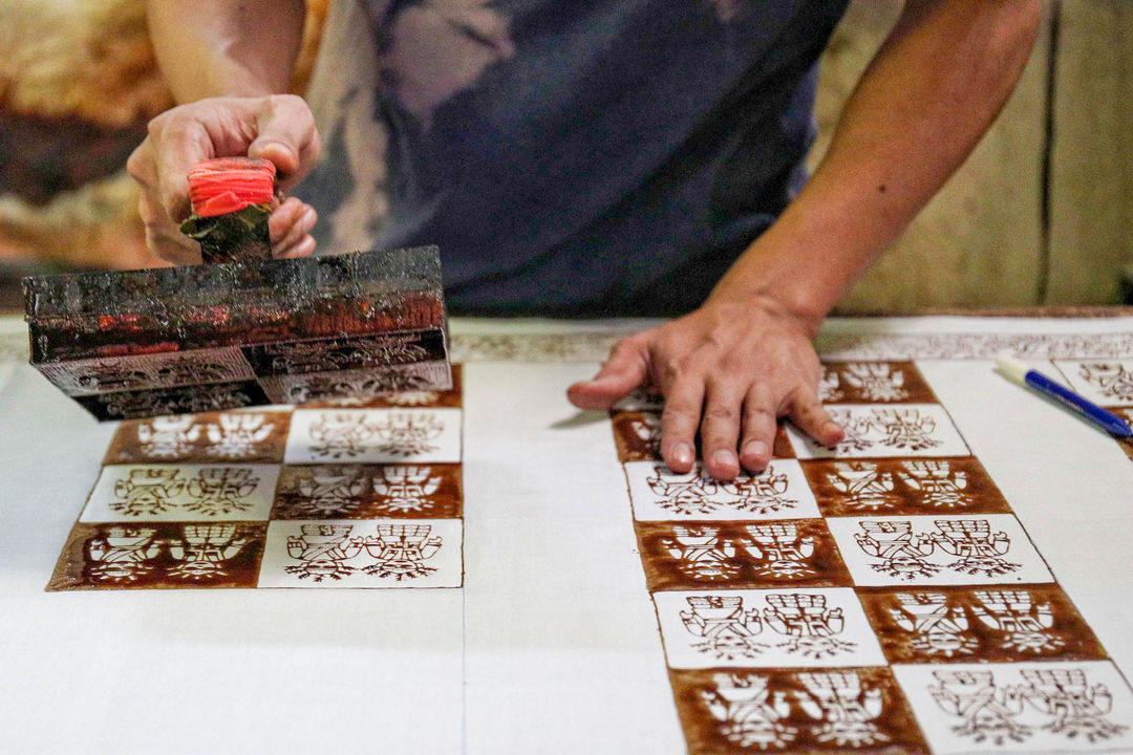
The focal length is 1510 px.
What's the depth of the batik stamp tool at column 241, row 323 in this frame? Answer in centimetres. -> Roughly 72.6 centimeters
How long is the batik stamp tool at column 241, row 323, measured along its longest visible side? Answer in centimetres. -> Roughly 20.0 centimeters
